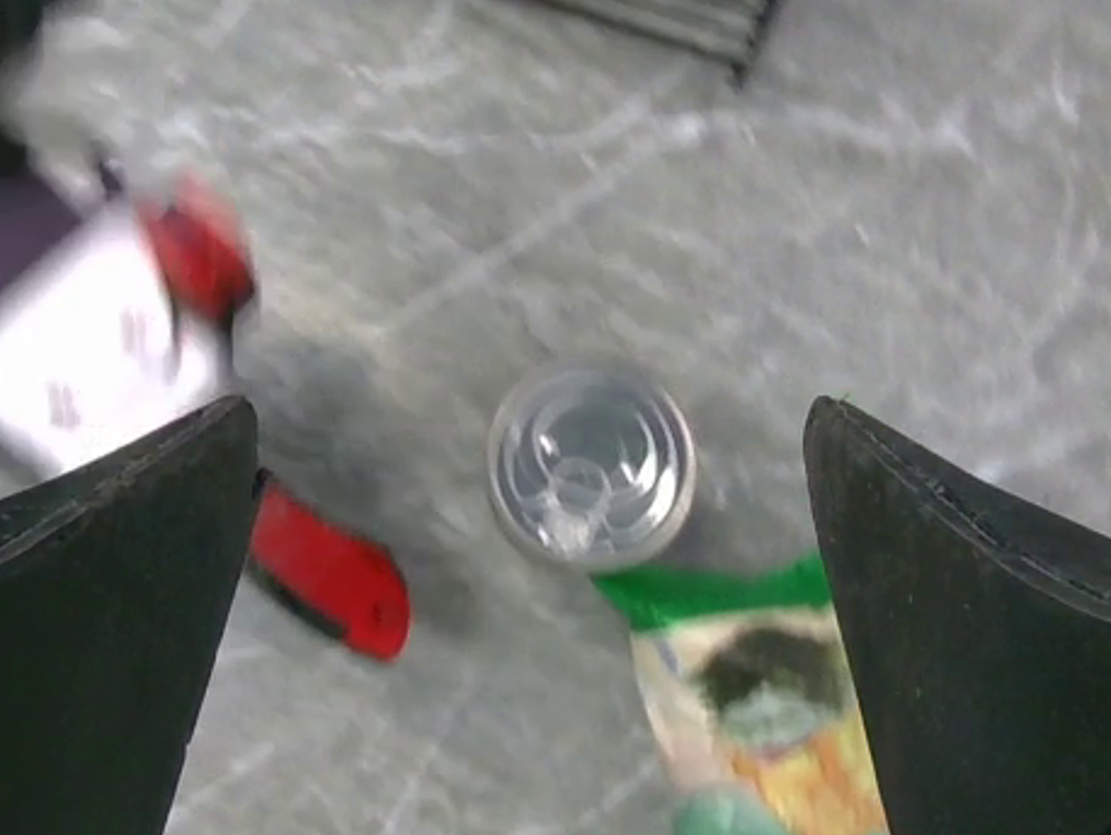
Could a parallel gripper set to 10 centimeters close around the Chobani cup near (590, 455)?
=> yes
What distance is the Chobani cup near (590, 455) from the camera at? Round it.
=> 33 centimeters
